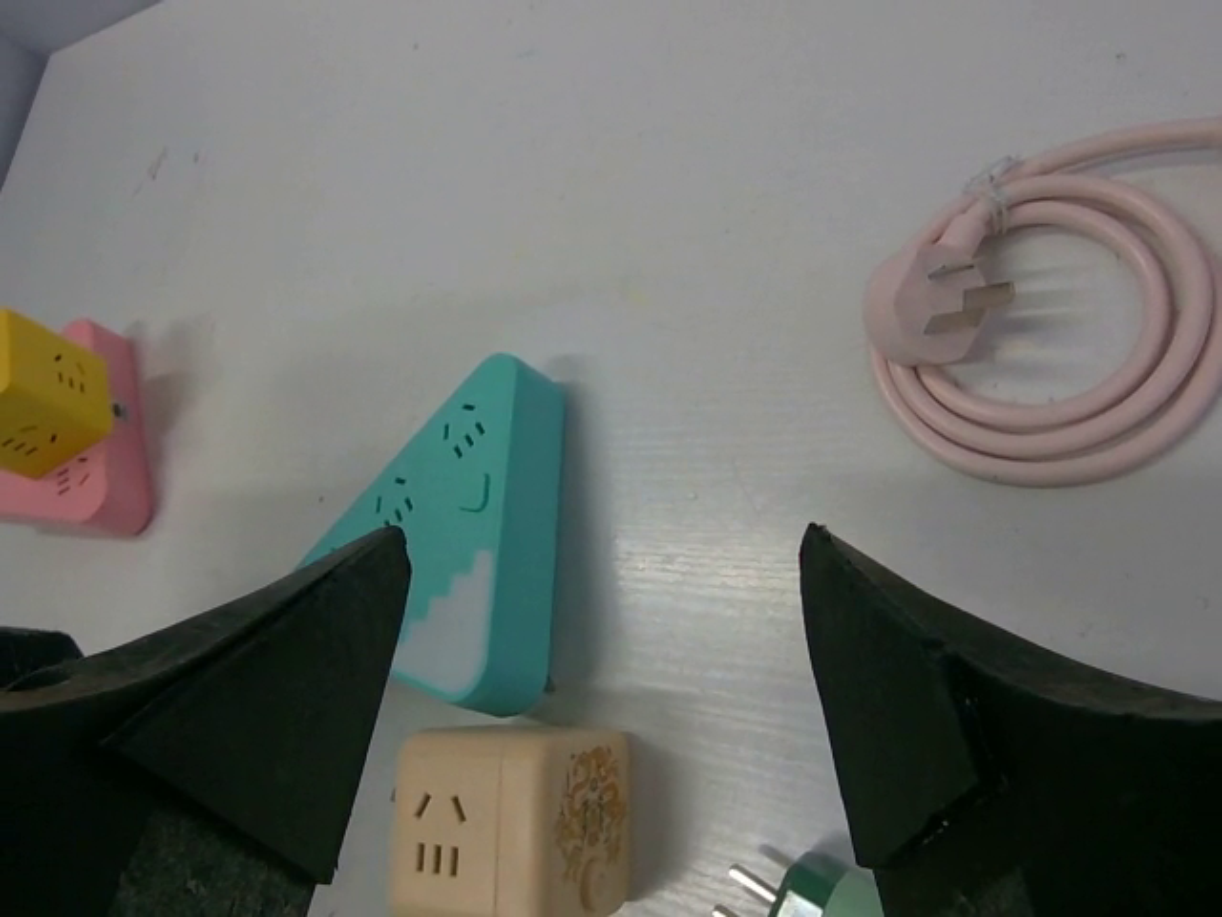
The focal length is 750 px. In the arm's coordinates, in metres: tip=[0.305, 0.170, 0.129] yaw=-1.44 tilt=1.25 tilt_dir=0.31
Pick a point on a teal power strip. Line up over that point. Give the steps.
Teal power strip: pixel (468, 488)
Where the gripper would land: (784, 613)
Gap right in the picture ≈ -0.102 m
Gap up in the picture ≈ 0.046 m
Picture right, in the arm's axes = (cos(yaw), sin(yaw)) = (cos(-1.44), sin(-1.44)) = (0.130, -0.991)
Picture up, in the arm's axes = (-sin(yaw), cos(yaw)) = (0.991, 0.130)
Move = gap right × picture right + gap up × picture up = -0.102 × (0.130, -0.991) + 0.046 × (0.991, 0.130) = (0.032, 0.107) m
Goal = tip + move = (0.305, 0.170) + (0.032, 0.107) = (0.337, 0.277) m
Length of the move = √(0.032² + 0.107²) = 0.112 m
Lined up before the move (within 0.02 m)? 0.112 ≥ 0.02, so no
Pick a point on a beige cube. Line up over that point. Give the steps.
Beige cube: pixel (510, 816)
Where the gripper would land: (784, 613)
Gap right in the picture ≈ -0.065 m
Gap up in the picture ≈ -0.060 m
Picture right, in the arm's axes = (cos(yaw), sin(yaw)) = (cos(-1.44), sin(-1.44)) = (0.130, -0.991)
Picture up, in the arm's axes = (-sin(yaw), cos(yaw)) = (0.991, 0.130)
Move = gap right × picture right + gap up × picture up = -0.065 × (0.130, -0.991) + (-0.060) × (0.991, 0.130) = (-0.068, 0.057) m
Goal = tip + move = (0.305, 0.170) + (-0.068, 0.057) = (0.237, 0.227) m
Length of the move = √((-0.068)² + 0.057²) = 0.089 m
Lined up before the move (within 0.02 m)? 0.089 ≥ 0.02, so no
